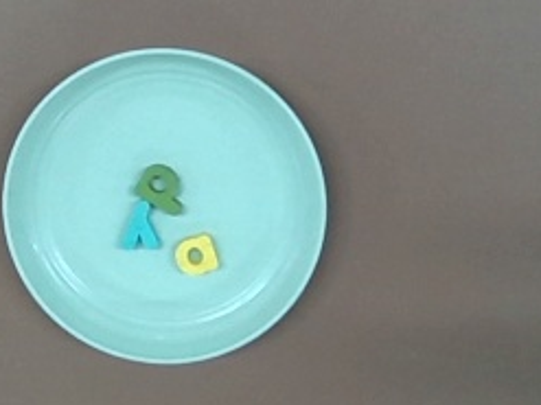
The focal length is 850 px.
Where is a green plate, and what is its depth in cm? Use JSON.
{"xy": [82, 250], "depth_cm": 54.7}
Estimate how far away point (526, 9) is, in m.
0.508
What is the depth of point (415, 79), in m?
0.520
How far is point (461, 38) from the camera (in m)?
0.514
